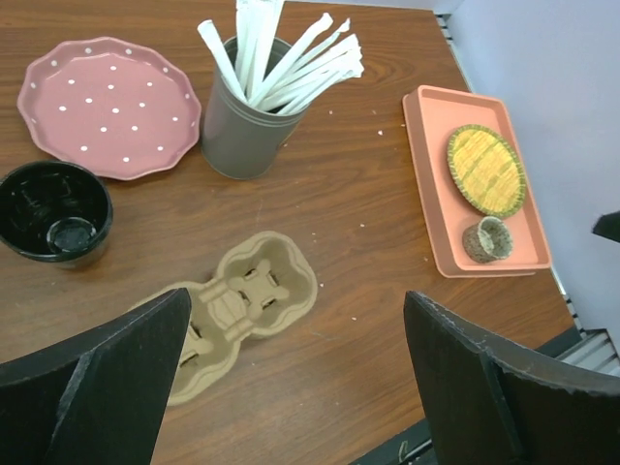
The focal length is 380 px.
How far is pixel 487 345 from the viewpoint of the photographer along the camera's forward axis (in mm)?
91

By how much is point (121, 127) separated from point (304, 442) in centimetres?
44.6

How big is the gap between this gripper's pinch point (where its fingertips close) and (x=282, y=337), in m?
0.348

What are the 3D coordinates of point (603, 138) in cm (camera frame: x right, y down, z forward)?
(48.9, -16.6, 63.6)

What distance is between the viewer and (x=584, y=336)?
709mm

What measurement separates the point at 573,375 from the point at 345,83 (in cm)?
64.3

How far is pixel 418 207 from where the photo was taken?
0.629 m

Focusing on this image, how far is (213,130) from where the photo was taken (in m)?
0.448

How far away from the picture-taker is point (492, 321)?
62.1 cm

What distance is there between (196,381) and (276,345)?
0.130m

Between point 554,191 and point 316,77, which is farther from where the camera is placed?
point 554,191

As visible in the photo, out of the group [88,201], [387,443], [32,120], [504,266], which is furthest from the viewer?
[504,266]

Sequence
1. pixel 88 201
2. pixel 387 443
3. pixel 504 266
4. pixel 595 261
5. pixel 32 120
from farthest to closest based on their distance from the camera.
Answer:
pixel 595 261 → pixel 504 266 → pixel 387 443 → pixel 32 120 → pixel 88 201

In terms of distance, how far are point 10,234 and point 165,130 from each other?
0.225 meters

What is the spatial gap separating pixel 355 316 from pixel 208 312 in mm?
218

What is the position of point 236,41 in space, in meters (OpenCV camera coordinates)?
(-0.084, -0.205, 0.396)

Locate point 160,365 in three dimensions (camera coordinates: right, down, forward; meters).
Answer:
(-0.049, 0.041, 0.119)

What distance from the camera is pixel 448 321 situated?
0.108m

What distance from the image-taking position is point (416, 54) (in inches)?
29.32

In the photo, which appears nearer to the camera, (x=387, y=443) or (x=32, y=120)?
(x=32, y=120)

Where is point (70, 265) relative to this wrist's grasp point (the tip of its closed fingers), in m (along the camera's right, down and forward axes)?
(-0.235, 0.006, 0.221)

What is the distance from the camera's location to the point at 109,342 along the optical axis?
9.0cm

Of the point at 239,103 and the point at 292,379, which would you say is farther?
the point at 292,379

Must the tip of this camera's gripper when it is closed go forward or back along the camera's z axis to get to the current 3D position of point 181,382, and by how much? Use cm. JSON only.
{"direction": "forward", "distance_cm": 21.6}

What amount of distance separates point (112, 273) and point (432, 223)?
0.466m

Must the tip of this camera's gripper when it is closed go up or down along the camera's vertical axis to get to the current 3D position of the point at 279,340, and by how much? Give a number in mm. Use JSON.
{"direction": "down", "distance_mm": 108}

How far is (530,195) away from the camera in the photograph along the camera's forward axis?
695 millimetres
